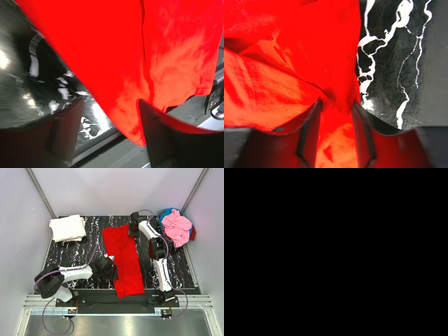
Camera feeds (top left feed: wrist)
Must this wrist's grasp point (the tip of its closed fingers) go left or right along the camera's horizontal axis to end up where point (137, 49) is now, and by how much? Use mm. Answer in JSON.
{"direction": "right", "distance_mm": 31}

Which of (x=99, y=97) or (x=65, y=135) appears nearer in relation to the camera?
(x=65, y=135)

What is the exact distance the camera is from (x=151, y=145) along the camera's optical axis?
103 mm

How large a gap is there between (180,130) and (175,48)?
0.471 feet

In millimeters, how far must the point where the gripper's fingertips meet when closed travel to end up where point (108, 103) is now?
26

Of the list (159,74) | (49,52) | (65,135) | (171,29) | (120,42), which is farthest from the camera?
(159,74)

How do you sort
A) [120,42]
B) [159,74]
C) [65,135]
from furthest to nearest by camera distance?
[159,74] → [120,42] → [65,135]

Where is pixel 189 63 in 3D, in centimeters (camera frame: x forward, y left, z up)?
(21.5, -12.2, 3.4)

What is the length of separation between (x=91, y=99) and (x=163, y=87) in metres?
0.113

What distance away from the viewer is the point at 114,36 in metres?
0.139

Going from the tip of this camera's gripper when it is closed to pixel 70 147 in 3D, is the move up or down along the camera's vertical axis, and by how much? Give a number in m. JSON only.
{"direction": "down", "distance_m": 0.030}

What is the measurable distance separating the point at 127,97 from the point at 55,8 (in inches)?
5.05

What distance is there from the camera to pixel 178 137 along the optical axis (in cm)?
6.2

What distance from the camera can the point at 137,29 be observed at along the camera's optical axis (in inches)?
5.78

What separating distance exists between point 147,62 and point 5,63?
145 millimetres

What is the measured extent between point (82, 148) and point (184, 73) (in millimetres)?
196

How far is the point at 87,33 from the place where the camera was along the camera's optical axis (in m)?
0.126

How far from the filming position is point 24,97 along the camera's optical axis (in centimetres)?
12.7

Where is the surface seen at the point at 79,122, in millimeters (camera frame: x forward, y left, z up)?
(132, 32, -36)

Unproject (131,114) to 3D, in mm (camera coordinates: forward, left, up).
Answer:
(203, -29, -44)

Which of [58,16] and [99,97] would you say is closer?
[58,16]

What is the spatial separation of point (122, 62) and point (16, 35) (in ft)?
0.334

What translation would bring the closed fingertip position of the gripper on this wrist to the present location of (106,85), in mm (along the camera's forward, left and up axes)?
(12, 5, 19)

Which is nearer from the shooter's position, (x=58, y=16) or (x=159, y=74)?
(x=58, y=16)

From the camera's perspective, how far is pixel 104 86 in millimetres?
160

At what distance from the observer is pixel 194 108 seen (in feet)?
0.978

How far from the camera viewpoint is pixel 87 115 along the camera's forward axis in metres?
0.171
